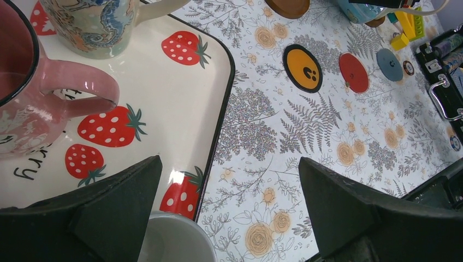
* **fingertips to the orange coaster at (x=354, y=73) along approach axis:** 31 centimetres
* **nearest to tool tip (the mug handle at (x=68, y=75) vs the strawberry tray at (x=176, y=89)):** the mug handle
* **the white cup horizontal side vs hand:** left
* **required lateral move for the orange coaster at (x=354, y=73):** right
